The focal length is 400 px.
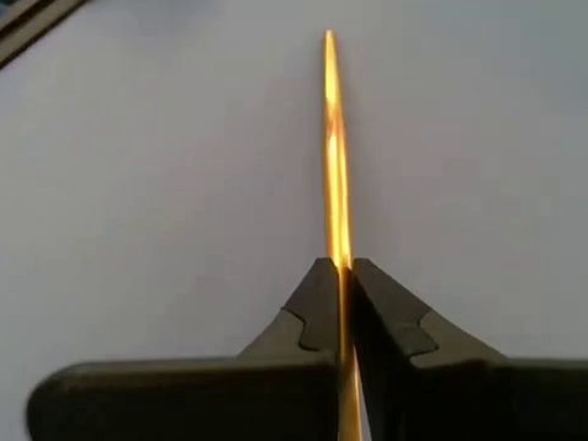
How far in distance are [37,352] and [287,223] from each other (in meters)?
0.092

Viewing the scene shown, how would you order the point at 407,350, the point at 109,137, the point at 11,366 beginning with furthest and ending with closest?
the point at 109,137, the point at 11,366, the point at 407,350

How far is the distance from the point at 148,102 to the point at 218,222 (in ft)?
0.194

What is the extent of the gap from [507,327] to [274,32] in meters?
0.144

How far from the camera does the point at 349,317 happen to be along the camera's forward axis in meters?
0.097

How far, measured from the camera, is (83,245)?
0.467 feet

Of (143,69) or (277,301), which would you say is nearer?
(277,301)

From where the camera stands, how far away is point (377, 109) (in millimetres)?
156

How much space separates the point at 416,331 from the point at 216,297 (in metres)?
0.082

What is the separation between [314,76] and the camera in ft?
0.532

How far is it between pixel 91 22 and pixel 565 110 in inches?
7.85

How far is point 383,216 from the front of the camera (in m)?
0.143

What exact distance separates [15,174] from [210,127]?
0.075 m

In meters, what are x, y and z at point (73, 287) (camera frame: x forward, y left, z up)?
(0.138, 0.075, -0.023)

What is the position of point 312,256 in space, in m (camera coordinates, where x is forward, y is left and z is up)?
(0.139, -0.006, -0.013)

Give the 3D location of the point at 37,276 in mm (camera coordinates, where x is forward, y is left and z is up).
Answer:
(139, 88, -19)

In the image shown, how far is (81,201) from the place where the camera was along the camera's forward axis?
148mm

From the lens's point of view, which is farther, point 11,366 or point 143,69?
point 143,69

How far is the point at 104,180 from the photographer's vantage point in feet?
0.492

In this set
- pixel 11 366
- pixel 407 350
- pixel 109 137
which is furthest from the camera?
pixel 109 137

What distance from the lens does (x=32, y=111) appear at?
16.0 cm

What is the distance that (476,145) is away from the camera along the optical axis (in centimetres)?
15.0

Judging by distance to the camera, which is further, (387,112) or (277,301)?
(387,112)
